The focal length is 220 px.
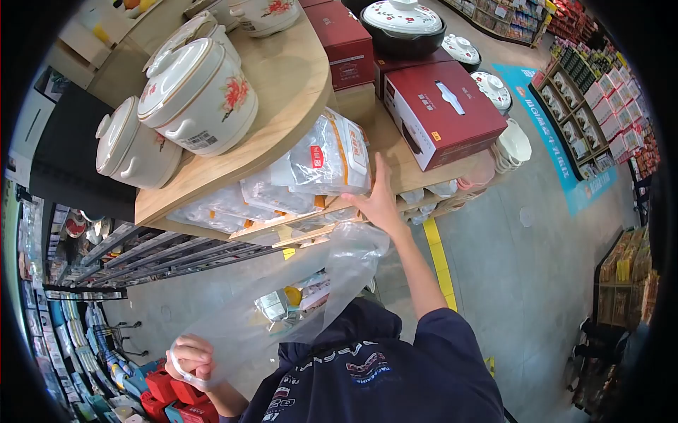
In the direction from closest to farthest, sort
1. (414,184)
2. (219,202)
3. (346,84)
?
1. (219,202)
2. (346,84)
3. (414,184)

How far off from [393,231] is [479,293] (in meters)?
1.602

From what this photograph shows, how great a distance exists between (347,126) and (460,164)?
319 millimetres

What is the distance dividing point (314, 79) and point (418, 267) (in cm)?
37.8

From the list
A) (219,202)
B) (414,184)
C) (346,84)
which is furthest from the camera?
(414,184)

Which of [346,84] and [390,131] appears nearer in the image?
[346,84]

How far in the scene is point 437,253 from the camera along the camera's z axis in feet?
4.918

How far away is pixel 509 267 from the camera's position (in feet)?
4.609

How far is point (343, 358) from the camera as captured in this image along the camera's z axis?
14.56 inches

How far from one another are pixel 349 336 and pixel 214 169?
1.480ft

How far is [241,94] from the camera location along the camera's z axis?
185 mm

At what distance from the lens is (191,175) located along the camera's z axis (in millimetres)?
242

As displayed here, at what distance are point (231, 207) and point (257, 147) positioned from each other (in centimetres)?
18.9

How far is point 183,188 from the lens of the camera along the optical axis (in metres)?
0.242

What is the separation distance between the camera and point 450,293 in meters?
1.445

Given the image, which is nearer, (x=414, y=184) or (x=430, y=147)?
(x=430, y=147)

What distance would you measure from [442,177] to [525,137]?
60.1 centimetres

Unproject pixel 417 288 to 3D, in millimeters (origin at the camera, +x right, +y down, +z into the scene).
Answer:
(168, 140, 407)

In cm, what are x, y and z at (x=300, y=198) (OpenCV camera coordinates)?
(-7.3, -4.5, 44.3)

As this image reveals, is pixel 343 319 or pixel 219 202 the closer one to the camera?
pixel 219 202

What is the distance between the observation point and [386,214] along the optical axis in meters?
0.418

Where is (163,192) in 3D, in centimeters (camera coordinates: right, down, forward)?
(-26.0, -4.1, 24.9)

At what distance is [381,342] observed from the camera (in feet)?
1.329
